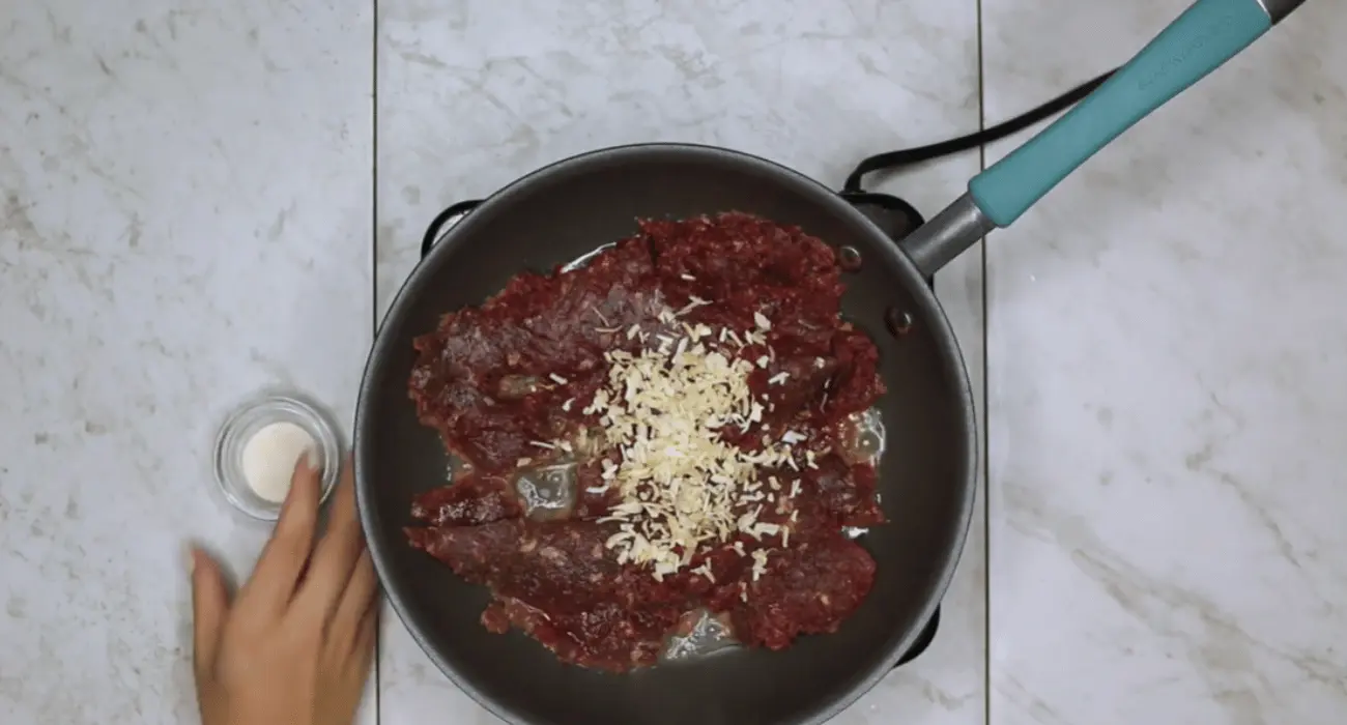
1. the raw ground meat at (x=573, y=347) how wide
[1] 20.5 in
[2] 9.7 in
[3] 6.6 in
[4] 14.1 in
[2]
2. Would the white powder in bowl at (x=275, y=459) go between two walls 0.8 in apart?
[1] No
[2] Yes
[1]
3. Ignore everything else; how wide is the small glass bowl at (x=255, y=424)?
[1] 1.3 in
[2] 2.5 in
[2]
